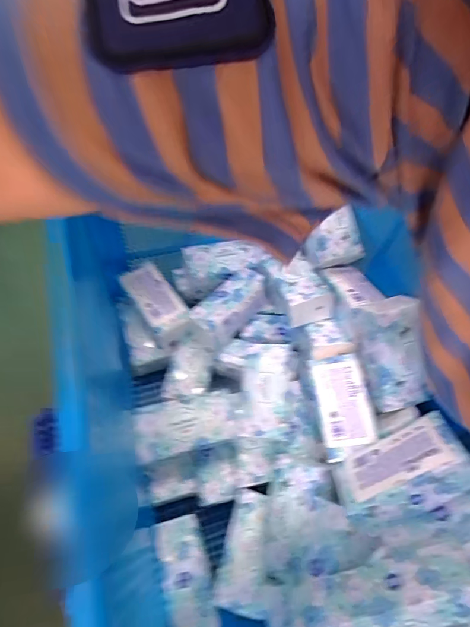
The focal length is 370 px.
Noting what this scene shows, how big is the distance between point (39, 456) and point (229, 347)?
44.5 centimetres

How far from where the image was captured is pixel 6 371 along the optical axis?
104.7 cm

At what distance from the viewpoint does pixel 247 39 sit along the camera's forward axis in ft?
0.326

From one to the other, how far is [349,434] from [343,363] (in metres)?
0.123

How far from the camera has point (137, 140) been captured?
0.365ft

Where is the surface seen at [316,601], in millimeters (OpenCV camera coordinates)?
(109, 387, 495)

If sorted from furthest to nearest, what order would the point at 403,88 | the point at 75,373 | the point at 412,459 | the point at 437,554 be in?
the point at 75,373 > the point at 412,459 > the point at 437,554 > the point at 403,88

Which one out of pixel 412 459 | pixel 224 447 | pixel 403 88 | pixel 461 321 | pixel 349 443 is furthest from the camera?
pixel 224 447

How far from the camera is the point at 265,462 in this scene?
2.318 ft

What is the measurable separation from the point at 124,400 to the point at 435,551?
59.6cm

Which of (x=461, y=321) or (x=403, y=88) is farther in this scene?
(x=461, y=321)

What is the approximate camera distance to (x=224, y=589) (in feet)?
1.983

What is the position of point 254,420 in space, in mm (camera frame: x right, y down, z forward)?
(36, 193, 668)

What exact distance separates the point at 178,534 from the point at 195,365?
12.25 inches

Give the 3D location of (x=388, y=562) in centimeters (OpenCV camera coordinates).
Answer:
(19.3, 31.4, 46.5)

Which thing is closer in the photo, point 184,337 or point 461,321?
point 461,321

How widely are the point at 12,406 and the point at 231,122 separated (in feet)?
3.952

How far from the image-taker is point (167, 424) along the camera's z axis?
0.644 metres

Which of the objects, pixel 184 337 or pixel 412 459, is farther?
pixel 184 337

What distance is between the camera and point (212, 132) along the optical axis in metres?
0.120

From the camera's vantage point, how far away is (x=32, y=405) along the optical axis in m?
1.116

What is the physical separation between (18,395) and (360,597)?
1.023m

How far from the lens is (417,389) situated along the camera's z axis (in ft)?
2.042
